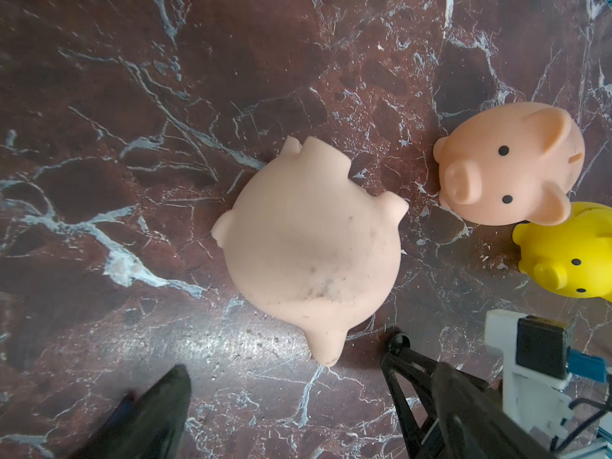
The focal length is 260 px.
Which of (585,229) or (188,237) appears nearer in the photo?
(188,237)

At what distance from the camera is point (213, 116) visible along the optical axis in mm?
192

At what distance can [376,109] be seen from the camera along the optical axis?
246 millimetres

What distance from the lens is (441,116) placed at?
27.9 cm

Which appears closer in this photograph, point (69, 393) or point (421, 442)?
point (69, 393)

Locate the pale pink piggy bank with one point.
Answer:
(302, 246)

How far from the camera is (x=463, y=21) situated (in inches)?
10.88

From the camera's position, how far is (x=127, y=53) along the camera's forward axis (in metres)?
0.169

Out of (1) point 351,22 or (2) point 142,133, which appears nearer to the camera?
(2) point 142,133

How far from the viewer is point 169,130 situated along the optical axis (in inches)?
7.18

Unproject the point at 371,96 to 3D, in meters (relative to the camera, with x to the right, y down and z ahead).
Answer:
(0.062, -0.118, 0.242)

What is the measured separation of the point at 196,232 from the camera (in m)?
0.196

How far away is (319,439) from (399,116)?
31.6cm

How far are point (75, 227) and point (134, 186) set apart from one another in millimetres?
42

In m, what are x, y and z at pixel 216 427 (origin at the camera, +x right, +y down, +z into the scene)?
(-0.075, 0.155, 0.217)

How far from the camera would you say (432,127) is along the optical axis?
0.275 metres

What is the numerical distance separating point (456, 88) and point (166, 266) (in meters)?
0.332

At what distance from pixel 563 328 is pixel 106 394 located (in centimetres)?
31.3
